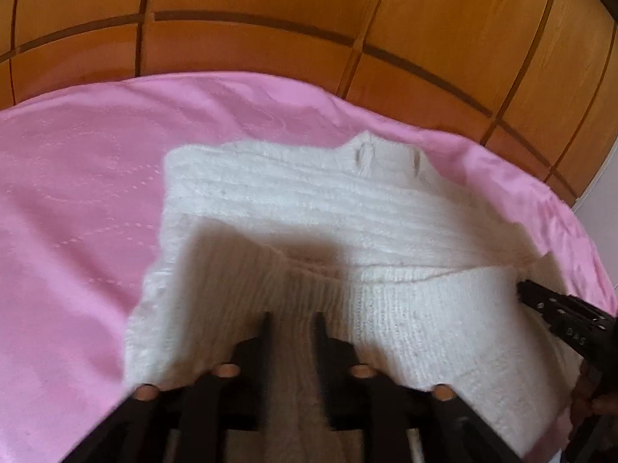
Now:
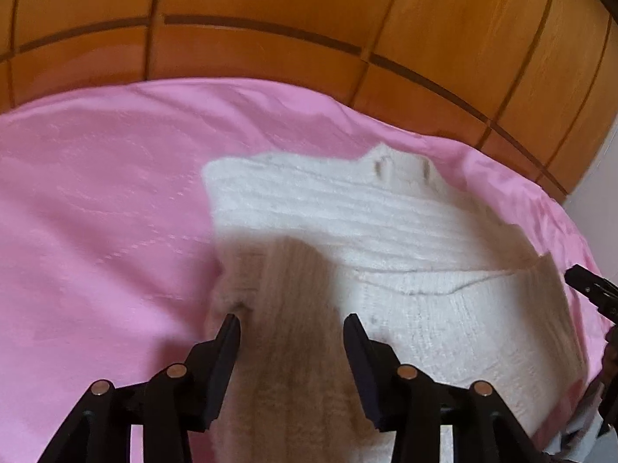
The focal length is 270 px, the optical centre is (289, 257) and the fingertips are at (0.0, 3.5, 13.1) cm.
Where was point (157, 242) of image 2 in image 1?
[111, 229]
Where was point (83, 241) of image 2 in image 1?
[48, 227]
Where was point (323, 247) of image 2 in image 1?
[262, 235]
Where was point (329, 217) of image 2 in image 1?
[283, 204]
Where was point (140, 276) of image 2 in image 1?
[90, 261]
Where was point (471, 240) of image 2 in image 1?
[460, 236]
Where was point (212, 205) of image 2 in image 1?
[165, 193]
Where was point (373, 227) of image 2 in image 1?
[334, 215]
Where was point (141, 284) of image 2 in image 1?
[88, 268]
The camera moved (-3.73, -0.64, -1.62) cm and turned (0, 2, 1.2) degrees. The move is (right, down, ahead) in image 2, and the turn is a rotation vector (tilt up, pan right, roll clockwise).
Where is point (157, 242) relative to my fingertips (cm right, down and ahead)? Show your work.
In image 1: (111, 229)
Lens distortion: too large to triangulate
Depth by eye ≈ 15.9 cm
Right of the camera ≈ -8.5 cm
Down from the camera ≈ -0.9 cm
From the fingertips = (right, down, depth) − fingertips = (-8.5, -0.9, 15.9) − (0.0, 3.5, 13.1) = (-8.5, -4.4, 2.8) cm
Between the fingers? no
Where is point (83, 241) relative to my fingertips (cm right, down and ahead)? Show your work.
In image 1: (48, 227)
Lens distortion: too large to triangulate
Depth by eye ≈ 14.1 cm
Right of the camera ≈ -13.7 cm
Down from the camera ≈ -1.1 cm
From the fingertips = (right, down, depth) − fingertips = (-13.7, -1.1, 14.1) − (0.0, 3.5, 13.1) = (-13.7, -4.6, 1.0) cm
Between the fingers? no
